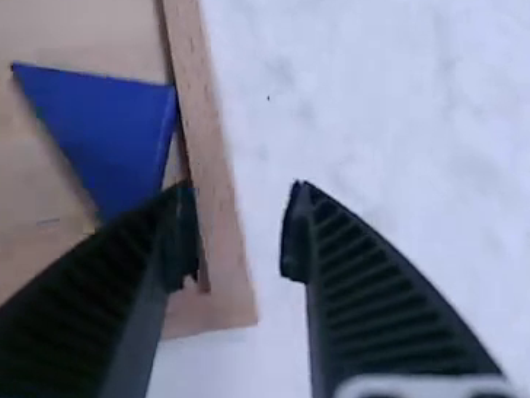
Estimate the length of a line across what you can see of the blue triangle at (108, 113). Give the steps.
Real size ≈ 3.3 cm
Edge pixels: (57, 145), (159, 83)
Apparent size = √((159 - 57)² + (145 - 83)²) = 119 px
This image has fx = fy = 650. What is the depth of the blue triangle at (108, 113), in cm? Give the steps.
Distance from the camera = focal length · real size / apparent size = 650 · 3.3 / 119 = 18.0 cm
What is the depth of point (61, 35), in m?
0.190
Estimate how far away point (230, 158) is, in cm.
17.9
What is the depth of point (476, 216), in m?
0.168
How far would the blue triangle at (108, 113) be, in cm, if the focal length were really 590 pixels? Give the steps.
Distance from the camera = focal length · real size / apparent size = 590 · 3.3 / 119 = 16.4 cm
